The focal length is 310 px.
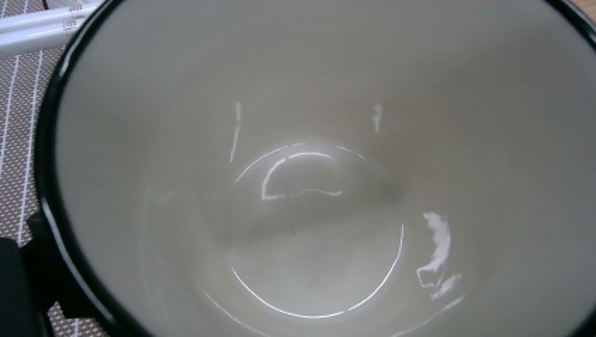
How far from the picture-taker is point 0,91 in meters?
0.17

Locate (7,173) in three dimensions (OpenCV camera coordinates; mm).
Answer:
(-141, 2, 147)

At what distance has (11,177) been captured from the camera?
0.480ft

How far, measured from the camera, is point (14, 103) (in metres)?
0.16

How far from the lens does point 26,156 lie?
15.1 centimetres

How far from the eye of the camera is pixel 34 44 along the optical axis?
0.13 meters

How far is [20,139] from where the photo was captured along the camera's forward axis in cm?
15.5

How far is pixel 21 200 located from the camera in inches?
5.58

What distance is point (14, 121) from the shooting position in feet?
0.52

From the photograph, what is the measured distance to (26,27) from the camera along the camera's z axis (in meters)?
0.13
